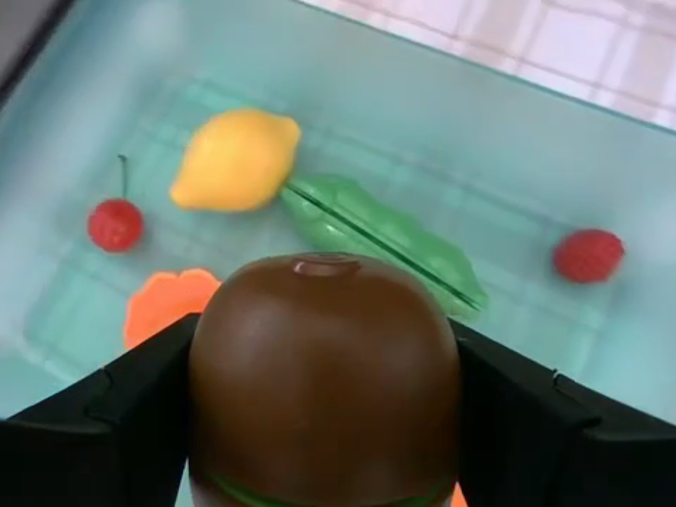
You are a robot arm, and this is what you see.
Using a depth slice that isolates whichever of the strawberry located at column 587, row 254 and the brown kiwi located at column 323, row 373 is nearer, would the slice contain the brown kiwi located at column 323, row 373?
Answer: Yes.
If a strip of tape covers one side edge of the picture far enough to hide the brown kiwi located at column 323, row 373 but not the strawberry located at column 587, row 254, which edge is it on: right or left?
Answer: Left.
Copying the photo's arrangement of the strawberry located at column 587, row 254 and the brown kiwi located at column 323, row 373 onto a shelf, which side would the strawberry located at column 587, row 254 occupy, right or left?
Answer: Right.
